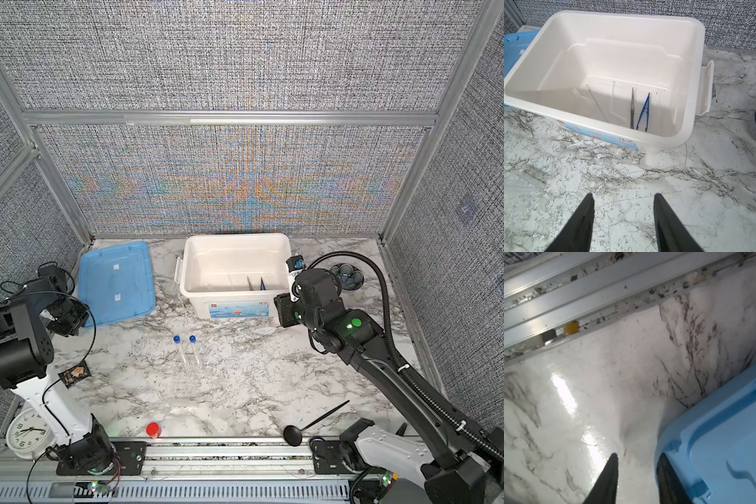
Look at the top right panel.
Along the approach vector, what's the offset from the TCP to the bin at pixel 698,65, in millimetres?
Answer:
162
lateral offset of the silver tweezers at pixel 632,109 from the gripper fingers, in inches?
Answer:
1 right
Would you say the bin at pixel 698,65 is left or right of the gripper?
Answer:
right
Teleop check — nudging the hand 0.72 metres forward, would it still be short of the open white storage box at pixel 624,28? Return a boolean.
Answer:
False
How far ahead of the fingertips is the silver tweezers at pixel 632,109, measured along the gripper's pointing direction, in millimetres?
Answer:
300
